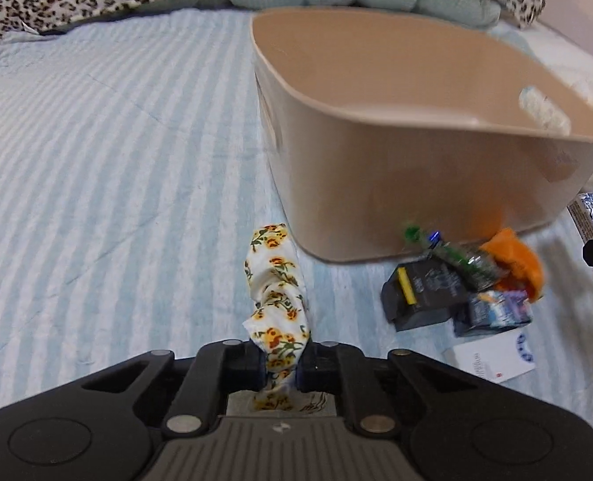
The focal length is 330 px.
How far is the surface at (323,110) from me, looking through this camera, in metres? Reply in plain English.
I'd estimate 0.123 m.
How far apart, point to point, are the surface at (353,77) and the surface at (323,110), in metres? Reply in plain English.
Looks like 0.212 m.
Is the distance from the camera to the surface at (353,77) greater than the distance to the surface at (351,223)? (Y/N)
Y
